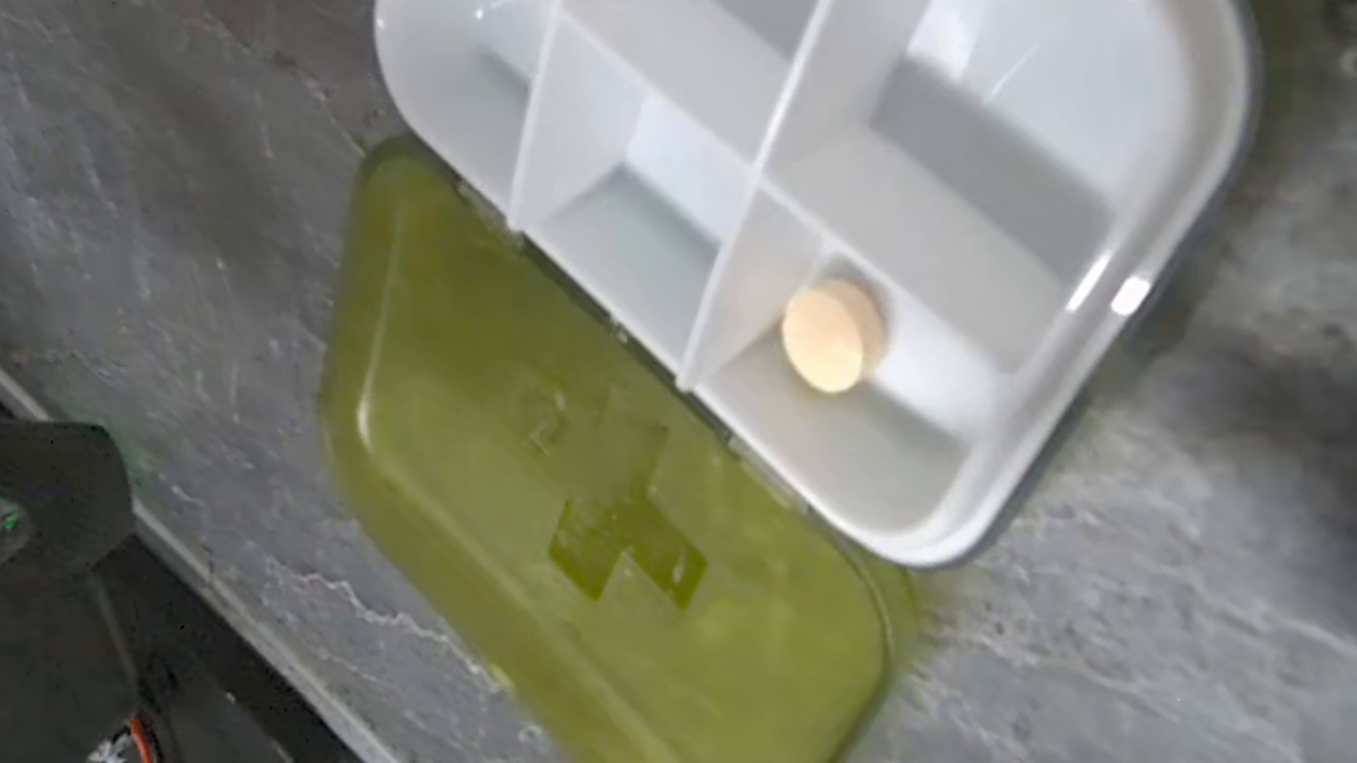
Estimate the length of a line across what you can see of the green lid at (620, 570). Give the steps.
Physical size ≈ 10.3 cm
Edges: (337, 319), (836, 762)
Apparent size = sqrt((836 - 337)^2 + (762 - 319)^2) = 667 px
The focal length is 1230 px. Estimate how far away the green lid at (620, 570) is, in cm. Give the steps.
Distance = focal length * physical size / apparent size = 1230 * 10.3 / 667 = 19.0 cm
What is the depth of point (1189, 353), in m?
0.120
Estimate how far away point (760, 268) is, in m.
0.132
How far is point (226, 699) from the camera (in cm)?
27.6
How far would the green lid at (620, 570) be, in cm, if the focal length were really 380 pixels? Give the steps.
Distance = focal length * physical size / apparent size = 380 * 10.3 / 667 = 5.9 cm
